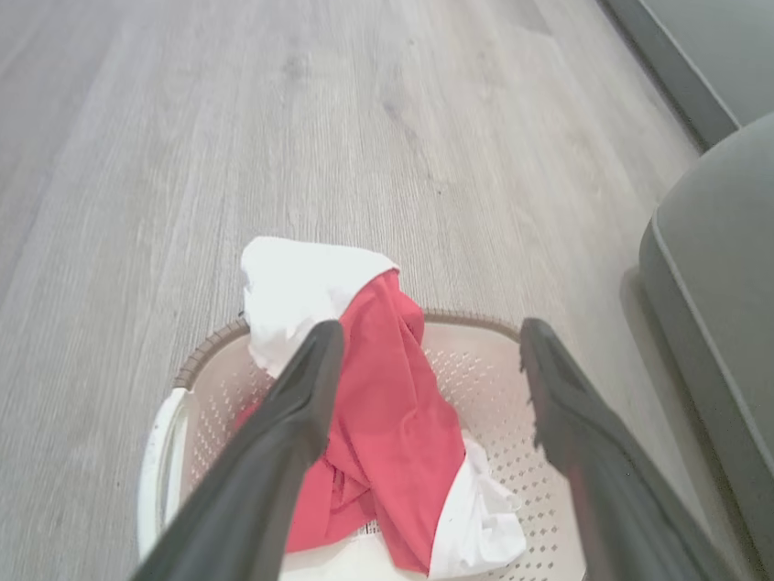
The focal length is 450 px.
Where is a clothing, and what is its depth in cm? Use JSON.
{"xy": [384, 421], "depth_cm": 39.2}
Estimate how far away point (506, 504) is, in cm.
41.0
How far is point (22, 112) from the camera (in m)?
0.55
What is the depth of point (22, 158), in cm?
51.4
